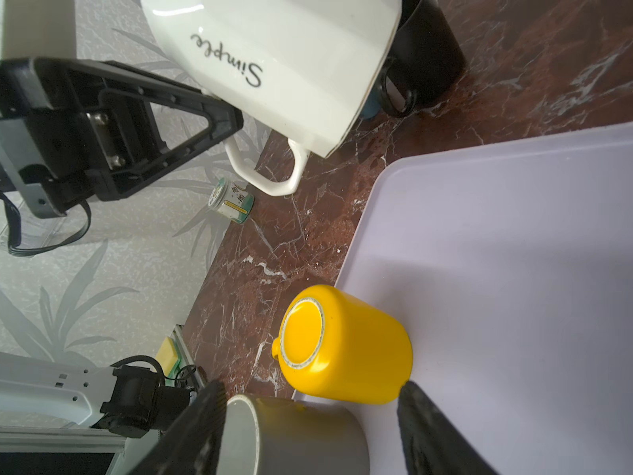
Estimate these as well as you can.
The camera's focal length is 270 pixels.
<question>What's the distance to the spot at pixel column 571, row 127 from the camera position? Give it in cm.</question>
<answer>I'd say 22.5 centimetres.</answer>
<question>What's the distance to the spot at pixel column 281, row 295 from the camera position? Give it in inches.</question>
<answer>17.0 inches or so.</answer>
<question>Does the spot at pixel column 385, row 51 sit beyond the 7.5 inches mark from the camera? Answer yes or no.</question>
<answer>no</answer>
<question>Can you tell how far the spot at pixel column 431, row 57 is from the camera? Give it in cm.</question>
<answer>It's 31.7 centimetres away.</answer>
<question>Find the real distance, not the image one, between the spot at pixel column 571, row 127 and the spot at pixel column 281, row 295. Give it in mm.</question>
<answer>About 376 millimetres.</answer>
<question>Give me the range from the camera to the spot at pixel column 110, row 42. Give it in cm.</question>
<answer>62.1 centimetres or so.</answer>
